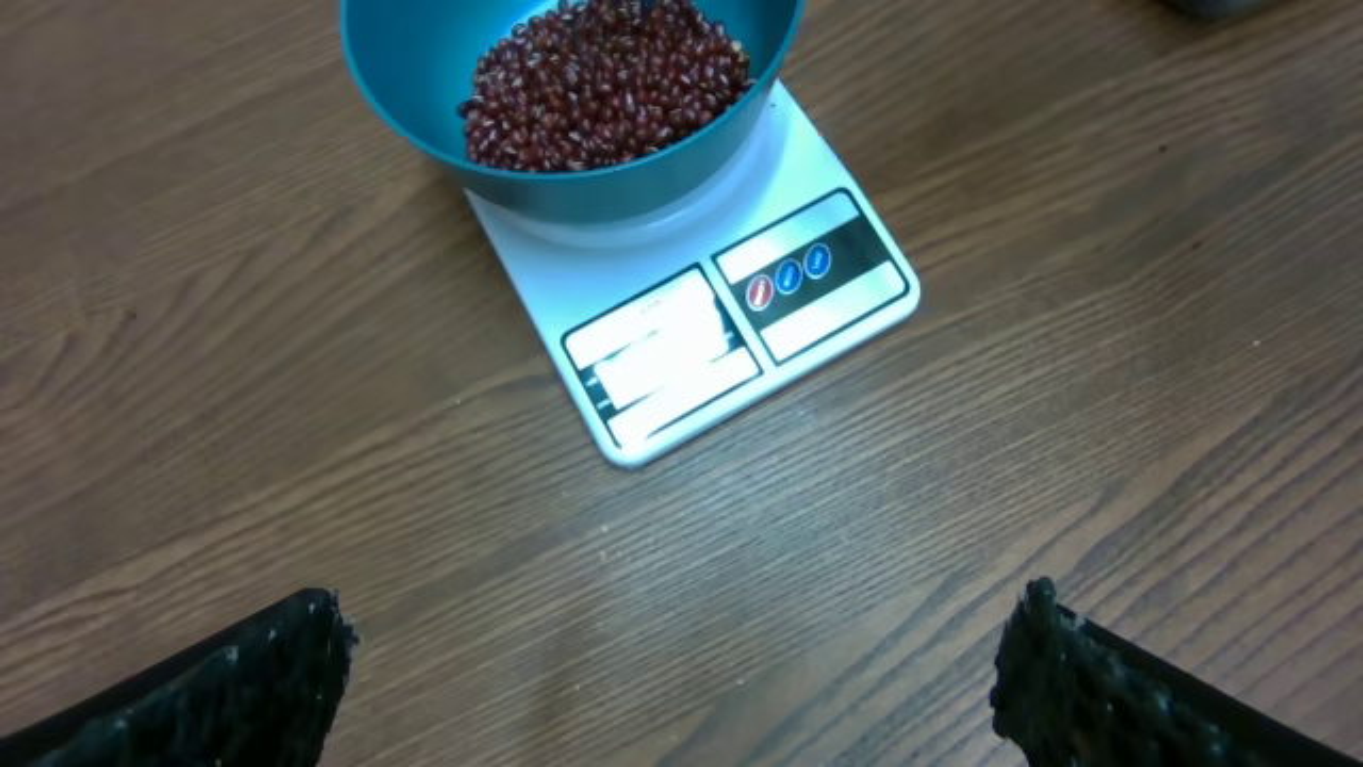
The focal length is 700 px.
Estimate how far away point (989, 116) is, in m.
0.334
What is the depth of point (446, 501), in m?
0.295
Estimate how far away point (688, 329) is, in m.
0.291
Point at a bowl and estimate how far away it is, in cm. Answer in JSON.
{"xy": [414, 41], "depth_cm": 27.8}
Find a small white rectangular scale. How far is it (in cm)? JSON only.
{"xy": [697, 299], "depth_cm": 29.3}
